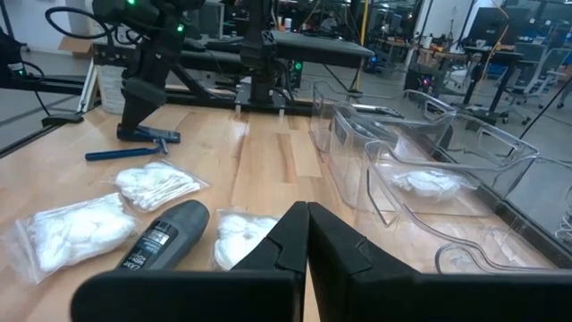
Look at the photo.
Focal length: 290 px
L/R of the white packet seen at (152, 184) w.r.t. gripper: left
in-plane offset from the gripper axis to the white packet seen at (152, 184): 17 cm to the left, 9 cm down
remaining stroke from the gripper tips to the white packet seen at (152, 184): 23 cm
